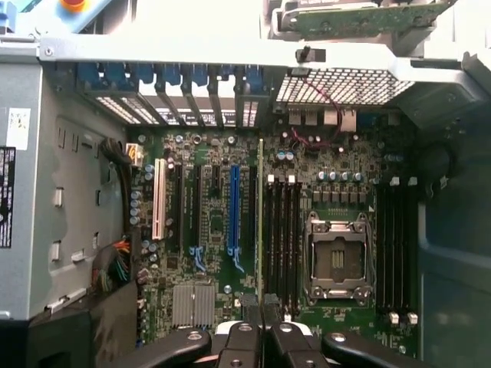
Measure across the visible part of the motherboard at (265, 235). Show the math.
Actual size ≈ 29.9 cm
Endpoints: (142, 236), (409, 234)
Apparent size = √((409 − 142)² + (236 − 234)²) = 267 px
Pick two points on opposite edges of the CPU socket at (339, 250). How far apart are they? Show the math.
Actual size ≈ 8.5 cm
Endpoints: (338, 298), (340, 221)
Apparent size = √((340 − 338)² + (298 − 221)²) = 77 px
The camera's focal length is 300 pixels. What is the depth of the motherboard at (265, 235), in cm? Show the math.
Depth = focal length × actual size / apparent size = 300 × 29.9 / 267 = 33.6 cm
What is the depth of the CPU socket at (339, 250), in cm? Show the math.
Depth = focal length × actual size / apparent size = 300 × 8.5 / 77 = 33.1 cm
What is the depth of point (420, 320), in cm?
33.0
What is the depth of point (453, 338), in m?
0.284
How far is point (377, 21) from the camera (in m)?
0.310
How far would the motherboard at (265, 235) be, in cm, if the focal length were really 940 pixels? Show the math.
Depth = focal length × actual size / apparent size = 940 × 29.9 / 267 = 105.3 cm
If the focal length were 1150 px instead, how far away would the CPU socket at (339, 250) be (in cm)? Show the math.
Depth = focal length × actual size / apparent size = 1150 × 8.5 / 77 = 126.9 cm
